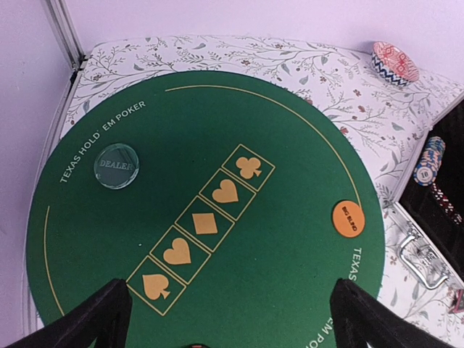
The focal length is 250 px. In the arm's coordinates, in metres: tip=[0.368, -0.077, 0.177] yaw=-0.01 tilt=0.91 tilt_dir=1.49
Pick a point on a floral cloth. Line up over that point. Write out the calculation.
Floral cloth: pixel (382, 117)
Spot straight below the gripper: (215, 288)
Offset right in the picture ≈ 0.291 m
Offset up in the picture ≈ 0.262 m
Picture right, in the arm's axes = (cos(yaw), sin(yaw)) = (cos(-0.01), sin(-0.01)) = (1.000, -0.010)
Picture up, in the arm's axes = (-sin(yaw), cos(yaw)) = (0.010, 1.000)
Move = offset right × picture right + offset up × picture up = 0.291 × (1.000, -0.010) + 0.262 × (0.010, 1.000) = (0.294, 0.259) m
New position = tip + move = (0.368, -0.077) + (0.294, 0.259) = (0.662, 0.182) m
Distance to move = √(0.294² + 0.259²) = 0.392 m
Lined up before the move (within 0.02 m)? 0.392 ≥ 0.02, so no
